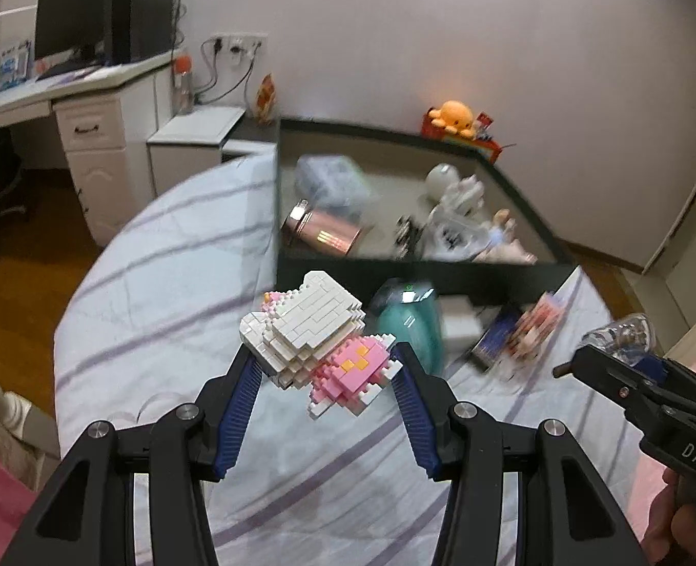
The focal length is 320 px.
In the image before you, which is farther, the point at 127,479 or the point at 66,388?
the point at 66,388

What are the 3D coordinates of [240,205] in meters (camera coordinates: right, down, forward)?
(-0.103, -0.074, 0.284)

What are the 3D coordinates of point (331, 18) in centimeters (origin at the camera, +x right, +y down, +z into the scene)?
(-4.2, -105.6, 93.7)

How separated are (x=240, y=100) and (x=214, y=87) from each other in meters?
0.137

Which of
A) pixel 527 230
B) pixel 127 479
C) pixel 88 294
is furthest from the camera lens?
pixel 527 230

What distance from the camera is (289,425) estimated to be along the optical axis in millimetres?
163

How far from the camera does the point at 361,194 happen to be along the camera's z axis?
278 millimetres

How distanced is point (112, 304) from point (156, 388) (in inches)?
3.03

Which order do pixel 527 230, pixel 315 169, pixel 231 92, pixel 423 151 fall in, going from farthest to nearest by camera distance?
1. pixel 231 92
2. pixel 423 151
3. pixel 527 230
4. pixel 315 169

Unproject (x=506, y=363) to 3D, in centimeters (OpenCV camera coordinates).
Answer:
(12.7, 6.5, 22.6)

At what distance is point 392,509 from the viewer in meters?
0.140

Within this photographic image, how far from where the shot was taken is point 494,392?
8.09 inches

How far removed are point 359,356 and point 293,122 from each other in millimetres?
315

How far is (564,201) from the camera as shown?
1626mm

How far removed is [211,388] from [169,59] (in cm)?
135.5

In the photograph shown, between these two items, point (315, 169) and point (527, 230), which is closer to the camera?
point (315, 169)

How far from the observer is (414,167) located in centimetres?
39.9

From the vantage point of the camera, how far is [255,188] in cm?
31.0

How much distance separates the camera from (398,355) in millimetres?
110

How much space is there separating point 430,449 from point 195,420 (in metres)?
0.061

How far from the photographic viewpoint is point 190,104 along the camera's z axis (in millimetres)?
1061

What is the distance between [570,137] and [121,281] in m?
1.986
